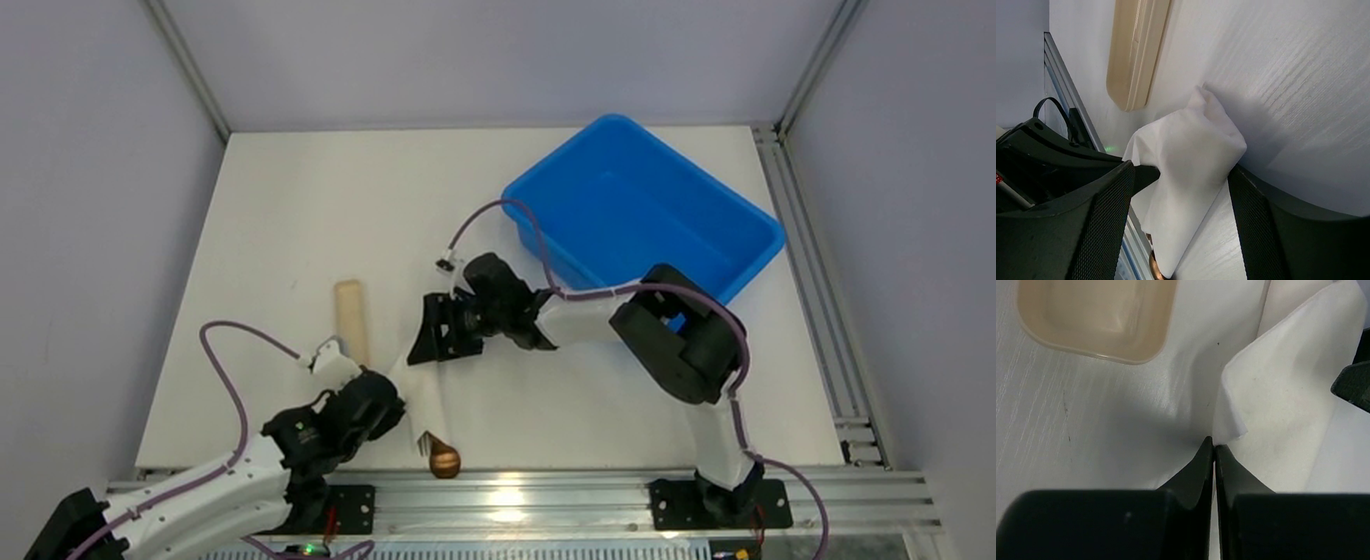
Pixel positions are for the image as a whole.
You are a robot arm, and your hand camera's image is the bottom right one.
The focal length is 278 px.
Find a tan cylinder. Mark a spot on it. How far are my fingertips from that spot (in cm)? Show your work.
Where the fingertips would meet: at (1212, 447), depth ~ 14.9 cm
Tan cylinder: at (1098, 299), depth ~ 10.8 cm
Ahead = object depth - fingertip depth = 10.8 - 14.9 = -4.1 cm
Right of the fingertips ~ -4.4 cm
Down from the fingertips ~ -6.3 cm
Distance = sqrt(ahead**2 + right**2 + down**2) = sqrt((-4.1)**2 + (-4.4)**2 + (-6.3)**2) = 8.7 cm
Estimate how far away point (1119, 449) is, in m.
0.13
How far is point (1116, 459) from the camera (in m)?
0.13
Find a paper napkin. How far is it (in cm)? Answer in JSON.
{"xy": [1288, 398], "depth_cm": 15.1}
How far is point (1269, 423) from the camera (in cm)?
15.0
